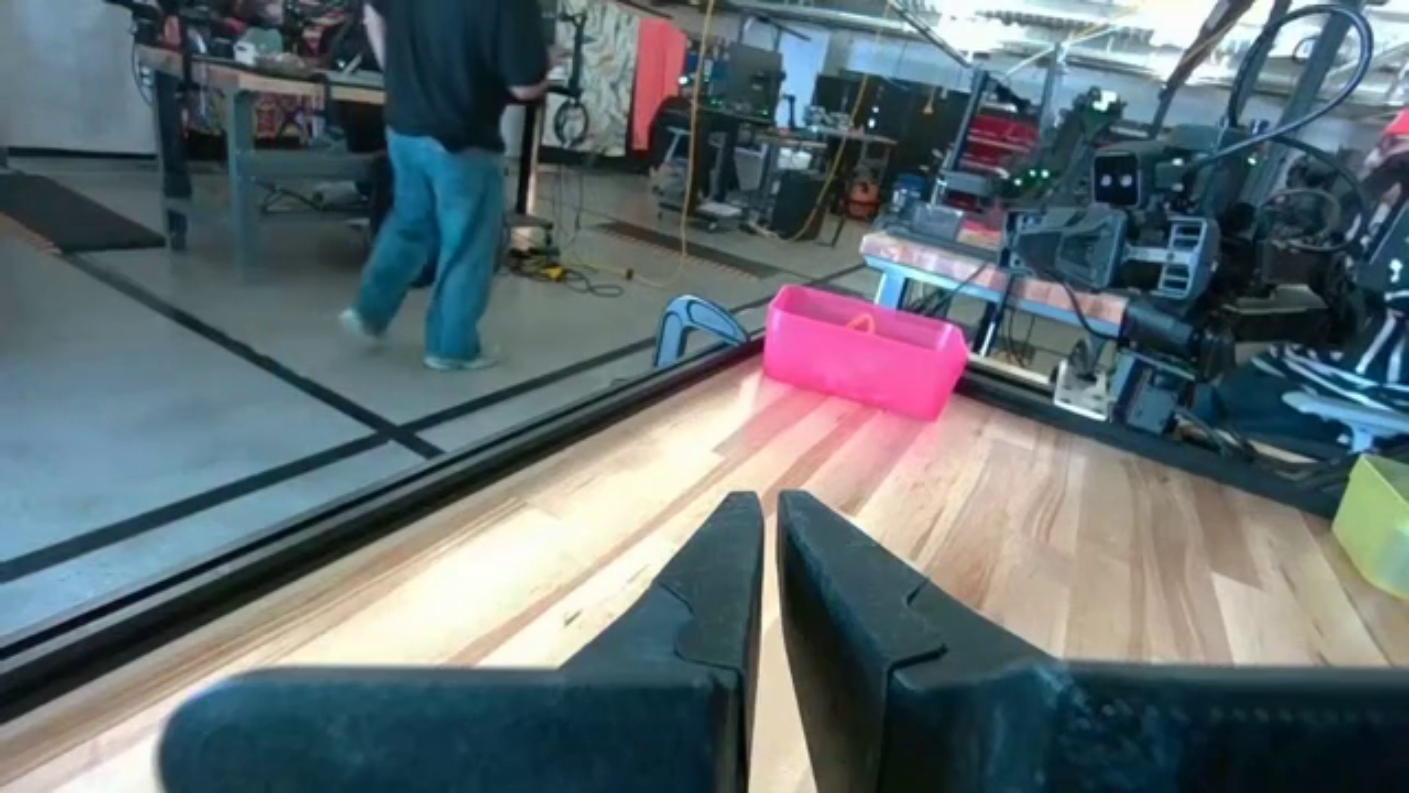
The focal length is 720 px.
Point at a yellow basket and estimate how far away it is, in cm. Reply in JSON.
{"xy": [1372, 516], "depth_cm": 53.4}
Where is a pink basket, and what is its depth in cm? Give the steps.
Pixel: (868, 353)
Opposite edges: (766, 326), (958, 377)
Apparent size = sqrt((958 - 766)^2 + (377 - 326)^2) = 199 px
True size ≈ 17.6 cm
Distance = focal length * true size / apparent size = 720 * 17.6 / 199 = 63.7 cm
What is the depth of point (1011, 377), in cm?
77.1
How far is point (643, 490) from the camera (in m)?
0.45
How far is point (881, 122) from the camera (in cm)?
462.4
